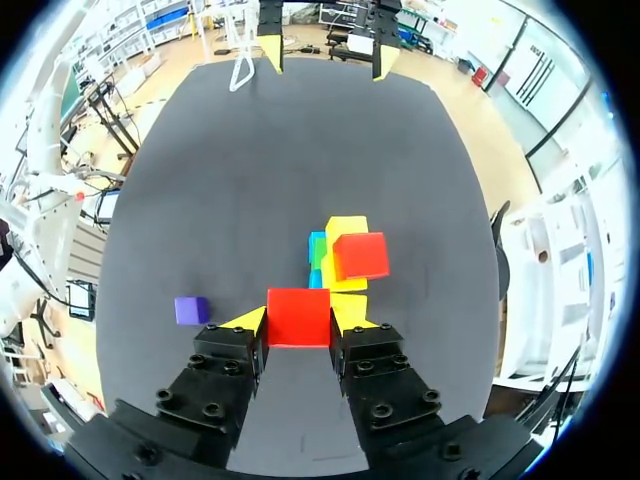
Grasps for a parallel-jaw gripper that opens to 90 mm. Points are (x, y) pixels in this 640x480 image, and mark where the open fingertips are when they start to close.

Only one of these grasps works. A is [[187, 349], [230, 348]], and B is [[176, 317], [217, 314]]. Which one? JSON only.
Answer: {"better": "B", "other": "misses"}

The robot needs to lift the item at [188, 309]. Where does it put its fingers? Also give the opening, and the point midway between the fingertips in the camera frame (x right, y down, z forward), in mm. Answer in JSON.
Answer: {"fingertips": [[174, 327], [219, 290]], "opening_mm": 80, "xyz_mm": [-129, 90, 210]}

